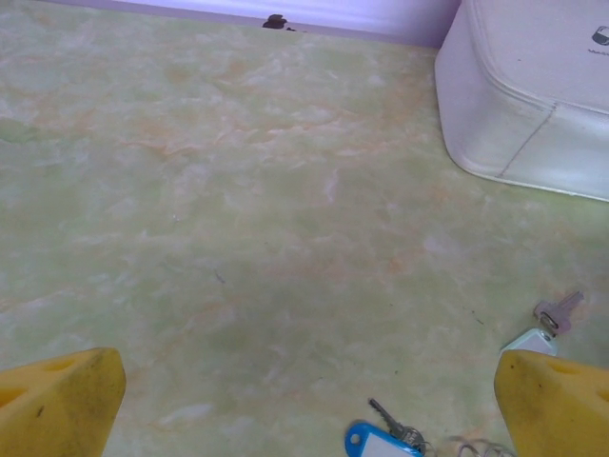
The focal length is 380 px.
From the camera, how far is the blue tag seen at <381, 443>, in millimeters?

Close to 220 millimeters.

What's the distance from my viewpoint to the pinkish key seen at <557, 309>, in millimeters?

Somewhere near 288 millimeters.

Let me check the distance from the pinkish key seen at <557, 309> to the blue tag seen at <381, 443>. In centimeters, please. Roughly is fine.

Just about 18 centimeters.

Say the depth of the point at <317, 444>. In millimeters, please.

Roughly 217 millimeters.

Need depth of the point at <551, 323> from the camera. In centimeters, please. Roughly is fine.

Looks like 28 centimeters.

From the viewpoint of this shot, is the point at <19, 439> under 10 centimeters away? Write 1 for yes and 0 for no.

1

